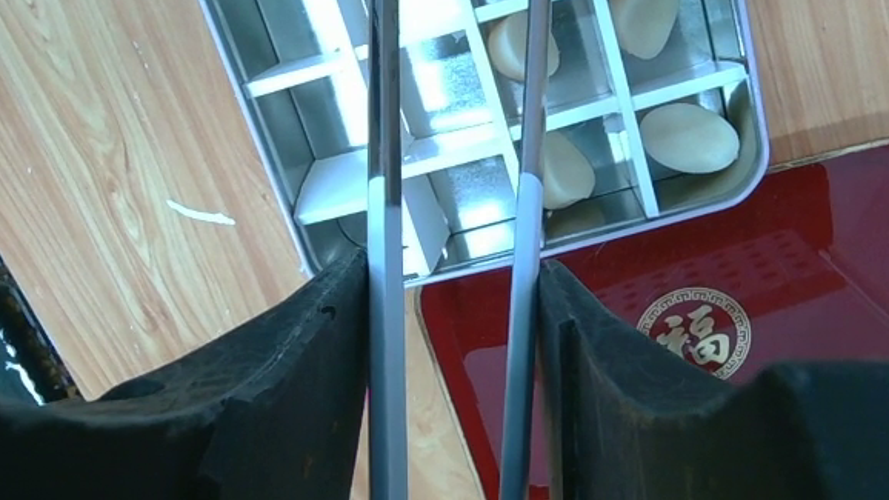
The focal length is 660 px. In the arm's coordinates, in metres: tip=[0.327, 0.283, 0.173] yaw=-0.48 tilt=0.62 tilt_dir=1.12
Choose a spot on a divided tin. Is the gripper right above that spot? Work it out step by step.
Divided tin: pixel (296, 16)
Where the gripper would land: (472, 164)
Gap right in the picture ≈ -0.077 m
Gap up in the picture ≈ 0.056 m
Picture right, in the arm's axes = (cos(yaw), sin(yaw)) = (cos(-0.48), sin(-0.48)) = (0.887, -0.462)
Picture up, in the arm's axes = (-sin(yaw), cos(yaw)) = (0.462, 0.887)
Move = gap right · picture right + gap up · picture up = -0.077 · (0.887, -0.462) + 0.056 · (0.462, 0.887) = (-0.042, 0.085) m
Goal = tip + move = (0.327, 0.283) + (-0.042, 0.085) = (0.285, 0.368) m
Length of the move = √((-0.042)² + 0.085²) = 0.095 m
Lined up (within 0.02 m)? 0.095 ≥ 0.02, so no
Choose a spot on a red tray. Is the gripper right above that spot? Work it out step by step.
Red tray: pixel (834, 239)
Where the gripper would land: (472, 164)
Gap right in the picture ≈ 0.164 m
Gap up in the picture ≈ -0.046 m
Picture right, in the arm's axes = (cos(yaw), sin(yaw)) = (cos(-0.48), sin(-0.48)) = (0.887, -0.462)
Picture up, in the arm's axes = (-sin(yaw), cos(yaw)) = (0.462, 0.887)
Move = gap right · picture right + gap up · picture up = 0.164 · (0.887, -0.462) + (-0.046) · (0.462, 0.887) = (0.124, -0.117) m
Goal = tip + move = (0.327, 0.283) + (0.124, -0.117) = (0.451, 0.166) m
Length of the move = √(0.124² + (-0.117)²) = 0.170 m
Lined up (within 0.02 m)? 0.170 ≥ 0.02, so no
